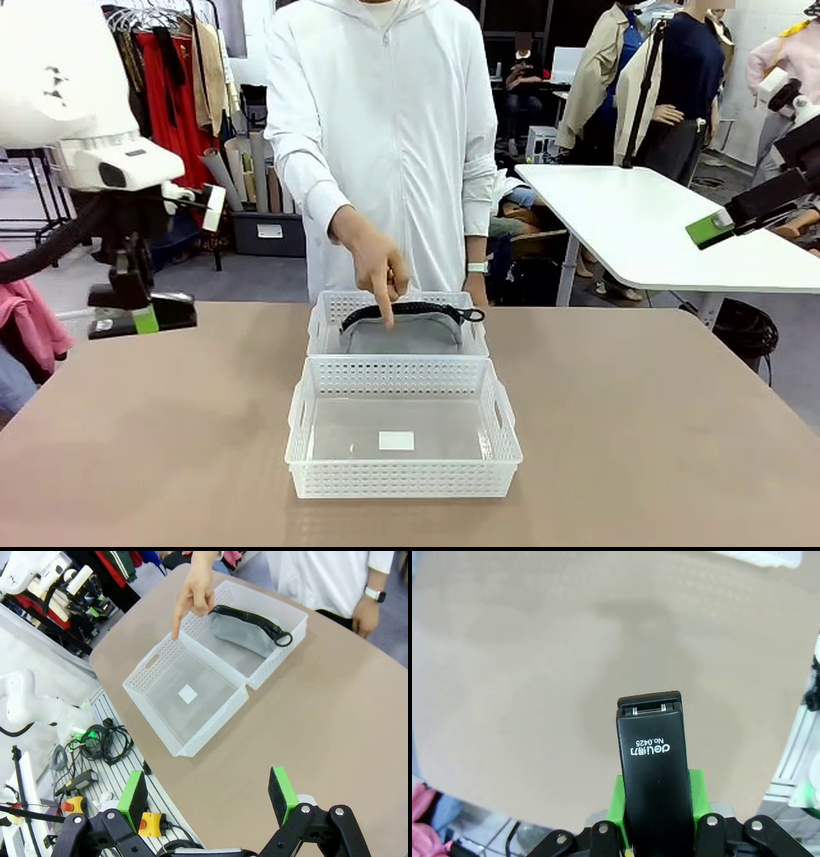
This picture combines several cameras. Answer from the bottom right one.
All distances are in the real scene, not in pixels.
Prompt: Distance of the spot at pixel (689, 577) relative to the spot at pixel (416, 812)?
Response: ~171.8cm.

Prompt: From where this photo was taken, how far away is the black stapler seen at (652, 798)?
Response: ~10.7cm.

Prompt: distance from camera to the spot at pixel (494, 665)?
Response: ~35.1cm.

